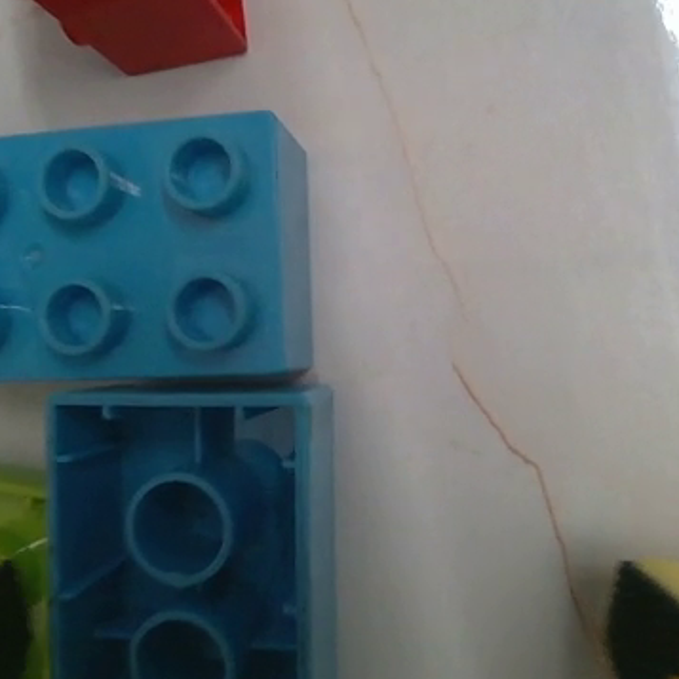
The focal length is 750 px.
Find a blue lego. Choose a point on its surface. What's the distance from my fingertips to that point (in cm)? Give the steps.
Where the fingertips would meet: pixel (314, 600), depth ≈ 9.4 cm
Blue lego: pixel (134, 248), depth ≈ 9.0 cm
Ahead = object depth - fingertip depth = 9.0 - 9.4 = -0.4 cm
Right of the fingertips ≈ -2.2 cm
Down from the fingertips ≈ -4.4 cm
Total distance = sqrt(ahead^2 + right^2 + down^2) = sqrt((-0.4)^2 + (-2.2)^2 + (-4.4)^2) = 4.9 cm
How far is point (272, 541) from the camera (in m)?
0.092
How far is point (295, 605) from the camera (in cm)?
8.6
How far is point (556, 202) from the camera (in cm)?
9.9
